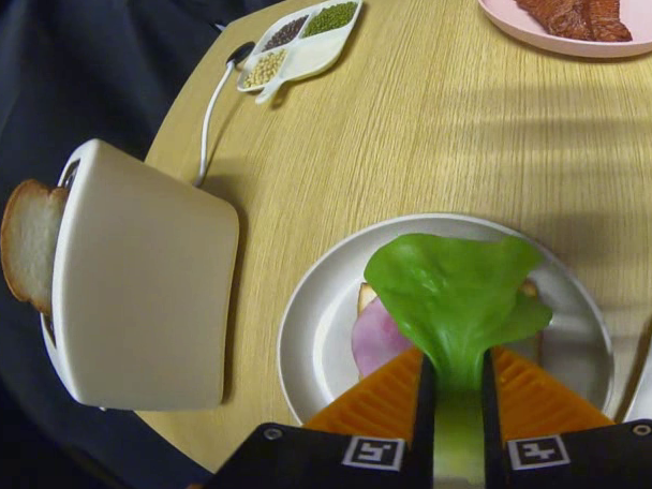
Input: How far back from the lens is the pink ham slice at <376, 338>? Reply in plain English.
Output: The pink ham slice at <376, 338> sits about 199 millimeters away.
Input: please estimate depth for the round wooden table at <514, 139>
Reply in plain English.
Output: Estimated at 213 millimeters.
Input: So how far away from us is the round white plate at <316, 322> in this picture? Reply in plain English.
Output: 246 millimeters, roughly.
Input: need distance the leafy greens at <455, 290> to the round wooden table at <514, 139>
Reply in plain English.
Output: Approximately 152 millimeters.
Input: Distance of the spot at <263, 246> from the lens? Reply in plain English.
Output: Close to 316 millimeters.
